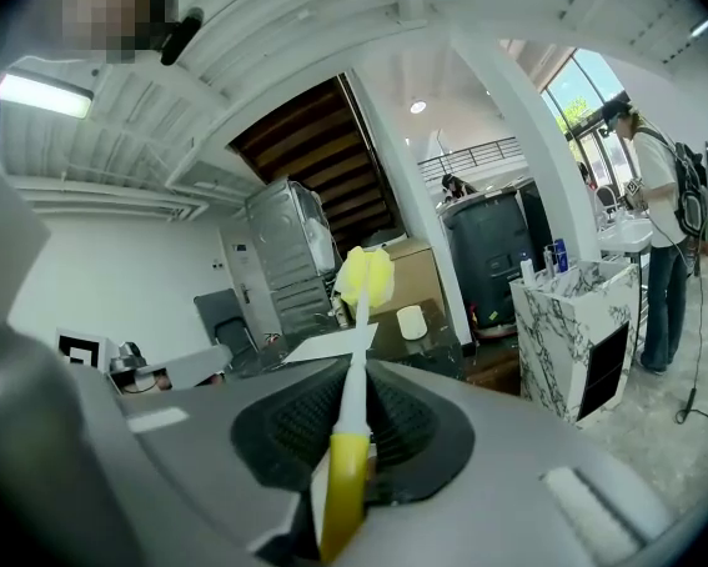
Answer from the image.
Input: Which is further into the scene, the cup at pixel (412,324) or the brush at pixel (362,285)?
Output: cup
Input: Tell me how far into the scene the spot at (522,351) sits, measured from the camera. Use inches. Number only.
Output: 31.7
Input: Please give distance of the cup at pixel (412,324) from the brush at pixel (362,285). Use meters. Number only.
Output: 0.483
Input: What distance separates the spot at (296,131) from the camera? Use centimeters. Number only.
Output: 156.8
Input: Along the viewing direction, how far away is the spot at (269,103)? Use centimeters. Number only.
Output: 106.4
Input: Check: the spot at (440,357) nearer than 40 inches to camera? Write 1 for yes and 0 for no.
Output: 1
